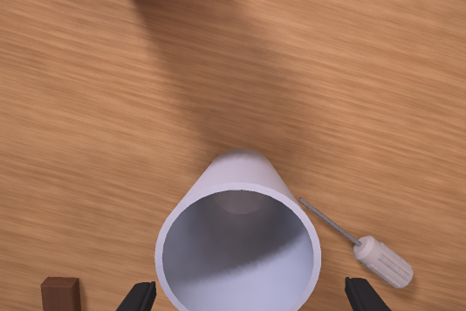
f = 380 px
How big a vertical shift, in the end effector's frame, aims the gripper at the block? Roughly is fine. Use a full sentence.
To line the gripper up with the block in its own frame, it must move 91 millimetres down.
How far in front of the tool tip does the surface at x=407, y=164 sit along the tool axis, ignoring sideways offset? Roughly is fine. Use a full sentence.
The fingertips would come level with the surface at x=407, y=164 after a forward move of 123 millimetres.
From the tips of the fingers, how far forward along the approach axis is the block? Roughly is fine. Use a full sentence.
Ignoring sideways offset, the block is ahead of the fingertips along the approach axis by 111 millimetres.
As viewed from the wrist camera, by how much is the surface at x=407, y=164 above or below the gripper's line? Roughly is fine. Use a full sentence.
Measured in the wrist cam image, the surface at x=407, y=164's vertical distance from the end effector's aim line is 7 millimetres up.
How far are you from the screwdriver? Measure from the fingertips. Roughly is fine. Tell me briefly.
Straight-line range from the fingertips to the screwdriver: 140 millimetres.
How much does the wrist need to advance for the fingertips to be even with the cup at x=238, y=247? Roughly is fine. Use a full sentence.
The forward distance from the fingertips along the gripper's pointing direction to the cup at x=238, y=247 is 81 millimetres.
Distance from the jaw tips to the surface at x=52, y=215 along the approach axis? Roughly is fine. Use a full sentence.
For the fingertips to be even with the surface at x=52, y=215, the arm must advance 123 millimetres.
Is the robot's tool lined up with the cup at x=238, y=247, allowing 10 millimetres of error?
No
